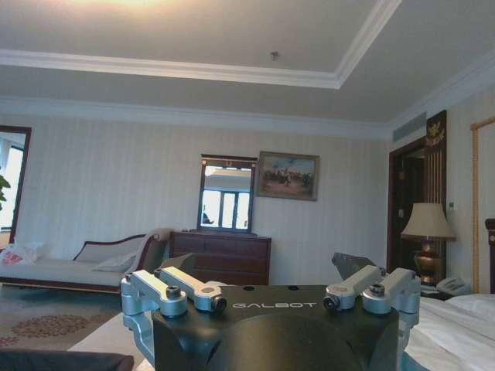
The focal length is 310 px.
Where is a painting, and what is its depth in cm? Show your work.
Pixel: (288, 175)
Opposite edges: (257, 173), (317, 178)
Size in pixels = √((317 − 257)² + (178 − 173)²) = 60 px
Actual size ≈ 80.7 cm
Distance from the camera = focal length × actual size / size in pixels = 310 × 80.7 / 60 = 416.9 cm
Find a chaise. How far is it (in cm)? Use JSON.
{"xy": [85, 263], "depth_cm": 362.6}
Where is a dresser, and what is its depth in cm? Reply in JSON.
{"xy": [220, 257], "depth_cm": 342.1}
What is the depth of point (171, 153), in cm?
402.6
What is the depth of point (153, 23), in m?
2.494
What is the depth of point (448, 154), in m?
2.850
